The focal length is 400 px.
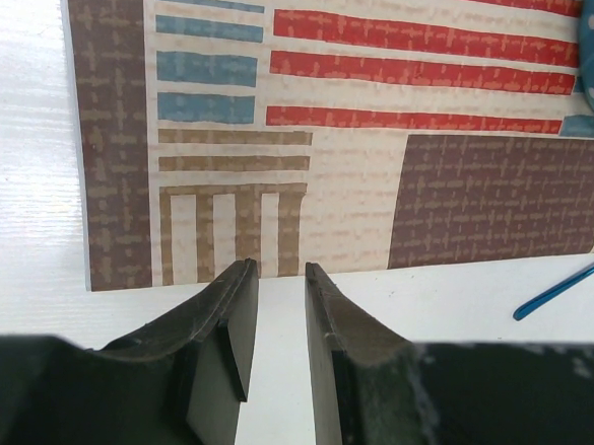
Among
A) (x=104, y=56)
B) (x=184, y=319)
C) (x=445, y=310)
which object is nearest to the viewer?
(x=184, y=319)

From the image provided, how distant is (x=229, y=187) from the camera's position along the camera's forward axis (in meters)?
0.207

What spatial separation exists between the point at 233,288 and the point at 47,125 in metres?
0.124

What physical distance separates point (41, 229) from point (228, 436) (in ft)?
0.463

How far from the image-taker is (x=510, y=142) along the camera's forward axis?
25.4cm

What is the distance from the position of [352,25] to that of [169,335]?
17.6cm

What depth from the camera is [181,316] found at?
90mm

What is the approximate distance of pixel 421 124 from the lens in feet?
0.750

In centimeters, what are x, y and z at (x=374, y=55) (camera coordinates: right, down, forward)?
(4.0, -8.6, 20.5)

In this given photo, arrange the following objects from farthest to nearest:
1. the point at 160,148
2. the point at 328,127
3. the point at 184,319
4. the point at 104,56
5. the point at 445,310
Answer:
the point at 445,310 → the point at 328,127 → the point at 160,148 → the point at 104,56 → the point at 184,319

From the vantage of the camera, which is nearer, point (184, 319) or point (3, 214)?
point (184, 319)

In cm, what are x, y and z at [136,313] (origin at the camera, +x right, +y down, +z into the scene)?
(-8.8, 5.0, 21.5)

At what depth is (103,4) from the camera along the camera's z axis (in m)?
0.161

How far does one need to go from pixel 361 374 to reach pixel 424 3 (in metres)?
0.214

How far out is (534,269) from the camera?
0.305 metres

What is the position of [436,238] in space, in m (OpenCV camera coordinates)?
(0.091, 0.011, 0.261)

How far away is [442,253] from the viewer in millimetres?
266

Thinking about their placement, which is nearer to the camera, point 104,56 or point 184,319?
point 184,319

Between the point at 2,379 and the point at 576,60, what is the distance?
312 millimetres

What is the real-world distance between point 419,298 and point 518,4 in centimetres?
18.8

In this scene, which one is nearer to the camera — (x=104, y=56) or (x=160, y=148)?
(x=104, y=56)

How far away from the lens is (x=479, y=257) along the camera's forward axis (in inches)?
10.92

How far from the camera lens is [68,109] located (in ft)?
0.561
